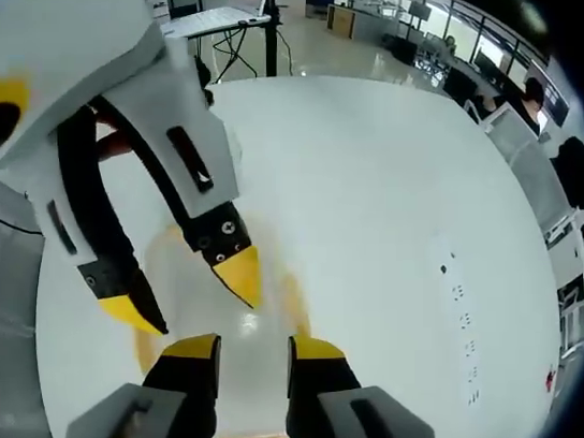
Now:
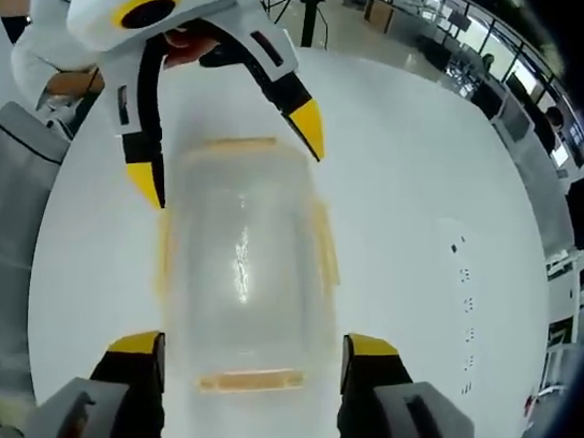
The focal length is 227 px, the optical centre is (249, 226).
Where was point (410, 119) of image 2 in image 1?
[386, 133]
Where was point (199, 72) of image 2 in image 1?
hidden
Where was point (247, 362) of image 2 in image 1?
[247, 412]
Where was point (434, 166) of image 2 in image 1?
[416, 181]
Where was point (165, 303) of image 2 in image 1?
hidden
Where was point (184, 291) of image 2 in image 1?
hidden
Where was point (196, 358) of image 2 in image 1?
hidden
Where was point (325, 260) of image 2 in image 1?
[310, 311]
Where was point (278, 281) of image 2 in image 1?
[266, 339]
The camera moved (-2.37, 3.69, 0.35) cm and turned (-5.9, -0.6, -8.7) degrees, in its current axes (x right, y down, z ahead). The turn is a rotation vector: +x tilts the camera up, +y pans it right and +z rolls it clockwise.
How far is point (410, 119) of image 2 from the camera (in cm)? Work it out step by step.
In image 1: (386, 133)
Lens distortion: too large to triangulate
Depth ≈ 30.2 cm
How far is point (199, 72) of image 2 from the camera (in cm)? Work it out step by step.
In image 1: hidden, so can't triangulate
Depth ≈ 34.5 cm
